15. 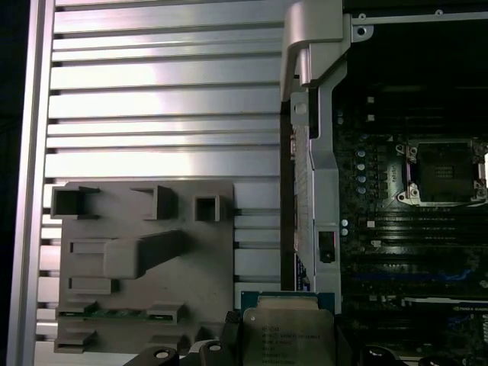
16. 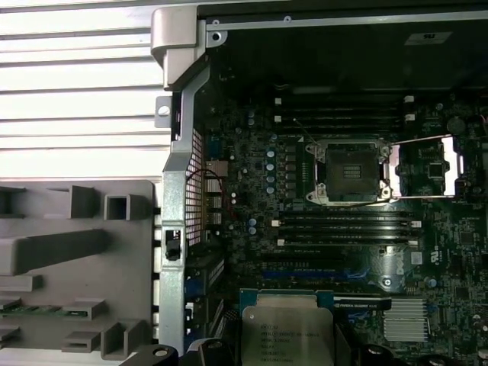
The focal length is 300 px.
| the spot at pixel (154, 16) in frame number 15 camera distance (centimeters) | 39.5 |
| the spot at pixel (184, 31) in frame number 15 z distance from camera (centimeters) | 39.1 |
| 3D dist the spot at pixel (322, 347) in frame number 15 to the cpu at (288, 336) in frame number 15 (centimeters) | 1.5 |
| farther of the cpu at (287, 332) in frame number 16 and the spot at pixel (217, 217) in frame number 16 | spot at pixel (217, 217) in frame number 16 |
